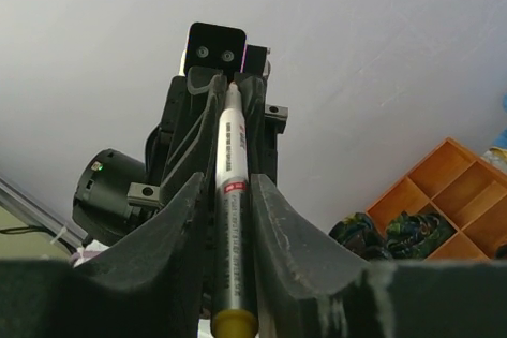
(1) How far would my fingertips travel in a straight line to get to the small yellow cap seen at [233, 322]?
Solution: 5.7cm
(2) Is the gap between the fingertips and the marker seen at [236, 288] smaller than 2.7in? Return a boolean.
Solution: true
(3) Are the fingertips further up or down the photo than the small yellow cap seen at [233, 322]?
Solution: up
